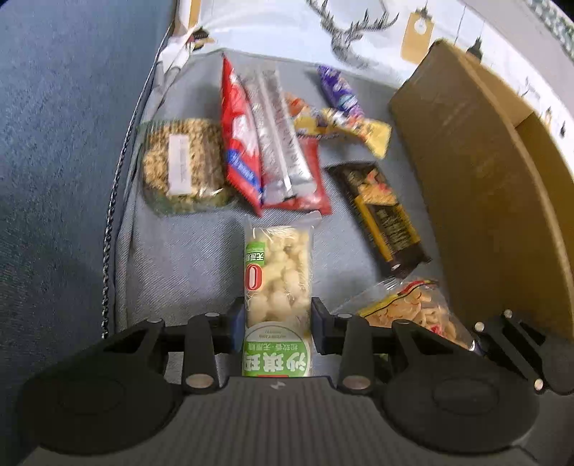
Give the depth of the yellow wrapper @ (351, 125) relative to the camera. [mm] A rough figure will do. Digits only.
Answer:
212
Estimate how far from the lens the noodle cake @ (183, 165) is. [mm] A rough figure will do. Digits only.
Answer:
170
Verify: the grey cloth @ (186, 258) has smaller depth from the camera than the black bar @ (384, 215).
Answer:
yes
